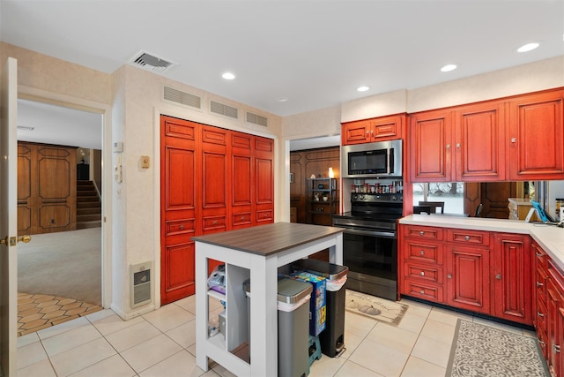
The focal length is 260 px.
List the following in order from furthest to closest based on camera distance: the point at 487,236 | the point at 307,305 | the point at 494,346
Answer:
the point at 487,236
the point at 494,346
the point at 307,305

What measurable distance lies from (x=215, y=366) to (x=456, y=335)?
2125mm

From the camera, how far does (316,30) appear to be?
2.14m

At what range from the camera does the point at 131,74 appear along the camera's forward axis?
2.76 meters

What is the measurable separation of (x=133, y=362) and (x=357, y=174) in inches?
123

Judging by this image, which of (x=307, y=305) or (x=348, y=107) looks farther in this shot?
(x=348, y=107)

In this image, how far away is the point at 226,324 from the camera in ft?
6.14

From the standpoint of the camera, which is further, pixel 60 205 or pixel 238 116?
pixel 60 205

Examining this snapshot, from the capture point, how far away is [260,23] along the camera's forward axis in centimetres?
205

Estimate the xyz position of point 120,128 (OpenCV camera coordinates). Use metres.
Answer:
(-1.71, -0.64, 2.81)

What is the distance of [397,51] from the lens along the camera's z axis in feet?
8.09

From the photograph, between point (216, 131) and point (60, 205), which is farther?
point (60, 205)

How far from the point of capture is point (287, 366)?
1.71m

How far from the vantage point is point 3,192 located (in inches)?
71.6

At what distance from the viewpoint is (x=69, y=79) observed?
265 centimetres

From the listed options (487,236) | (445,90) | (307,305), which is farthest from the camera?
(445,90)

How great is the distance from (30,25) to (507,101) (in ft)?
14.4

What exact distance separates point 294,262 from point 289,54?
195 cm

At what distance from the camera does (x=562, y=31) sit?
2.14 meters

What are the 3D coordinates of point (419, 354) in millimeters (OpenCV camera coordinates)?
(1115, 1348, 2154)

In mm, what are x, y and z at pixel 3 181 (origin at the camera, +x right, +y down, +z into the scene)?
(-1919, -49, 1822)

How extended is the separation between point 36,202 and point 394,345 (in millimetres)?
9610

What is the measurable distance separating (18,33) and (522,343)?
194 inches
